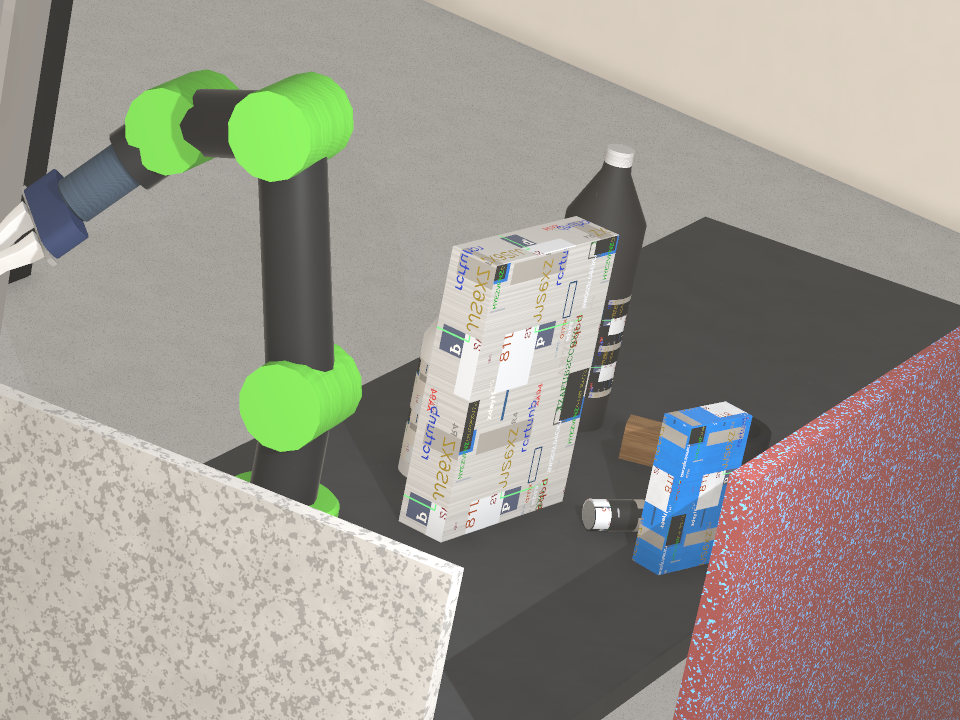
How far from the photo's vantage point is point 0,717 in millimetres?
3288

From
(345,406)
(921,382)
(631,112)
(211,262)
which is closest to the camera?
(921,382)

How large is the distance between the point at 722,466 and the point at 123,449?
0.82 meters

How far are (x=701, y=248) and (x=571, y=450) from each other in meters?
0.92

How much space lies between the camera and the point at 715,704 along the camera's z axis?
2.99 meters

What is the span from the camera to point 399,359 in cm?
597.9

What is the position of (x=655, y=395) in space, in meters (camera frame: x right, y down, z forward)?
(0.197, 0.040, 4.228)

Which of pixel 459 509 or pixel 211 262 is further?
pixel 211 262

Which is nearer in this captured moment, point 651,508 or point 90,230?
point 651,508

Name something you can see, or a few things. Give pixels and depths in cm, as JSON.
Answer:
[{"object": "block", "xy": [640, 440], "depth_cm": 402.2}, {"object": "box", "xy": [689, 485], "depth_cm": 374.0}]

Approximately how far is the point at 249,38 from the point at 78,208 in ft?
12.34

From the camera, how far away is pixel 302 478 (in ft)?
11.98

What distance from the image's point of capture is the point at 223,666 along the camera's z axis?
3.16 m

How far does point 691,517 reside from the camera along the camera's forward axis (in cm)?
376.4

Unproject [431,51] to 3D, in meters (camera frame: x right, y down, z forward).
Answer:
(-0.098, -0.622, 7.602)

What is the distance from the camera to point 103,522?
3.19 m

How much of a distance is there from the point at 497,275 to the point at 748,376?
76.7 cm

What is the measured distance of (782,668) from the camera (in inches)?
122.66
